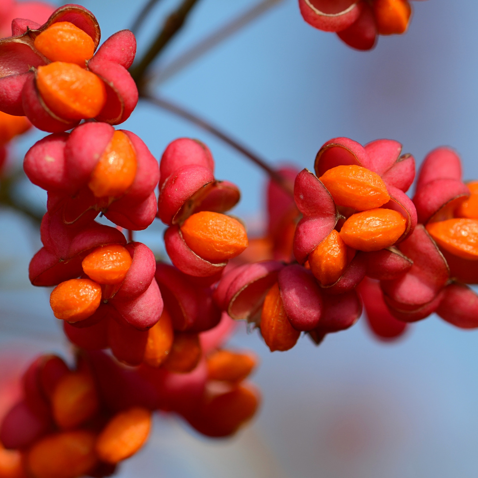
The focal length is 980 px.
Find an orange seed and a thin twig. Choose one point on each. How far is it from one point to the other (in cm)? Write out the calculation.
Orange seed: pixel (468, 237), depth ~ 8.9 cm
Thin twig: pixel (221, 138), depth ~ 10.7 cm
Gap in the image plane ~ 2.5 cm
Depth gap = 10.7 - 8.9 = 1.8 cm
Total distance = sqrt(gap in the image plane**2 + depth gap**2) = sqrt(2.5**2 + 1.8**2) = 3.1 cm
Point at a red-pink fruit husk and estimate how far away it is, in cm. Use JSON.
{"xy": [312, 213], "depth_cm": 8.6}
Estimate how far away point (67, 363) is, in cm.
10.3
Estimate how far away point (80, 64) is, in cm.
8.4
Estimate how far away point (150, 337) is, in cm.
9.0
